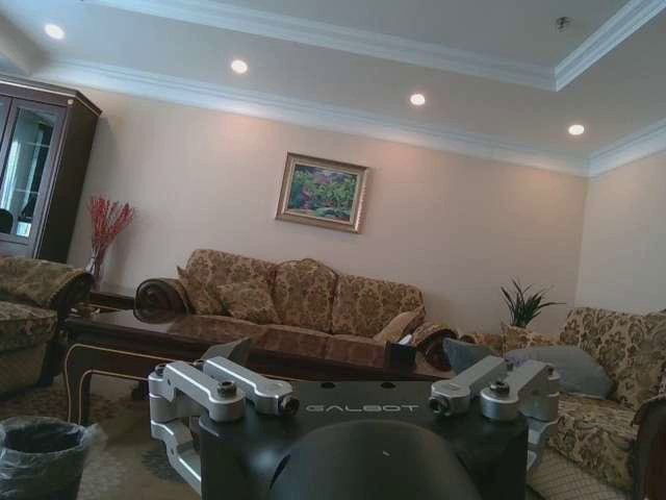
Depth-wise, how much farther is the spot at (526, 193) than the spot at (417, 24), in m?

approximately 1.28 metres

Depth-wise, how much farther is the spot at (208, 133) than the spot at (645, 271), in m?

approximately 0.71 metres

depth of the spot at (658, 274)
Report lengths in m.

approximately 3.09 metres

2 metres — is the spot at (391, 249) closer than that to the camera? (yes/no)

no

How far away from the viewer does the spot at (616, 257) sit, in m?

approximately 3.55 metres

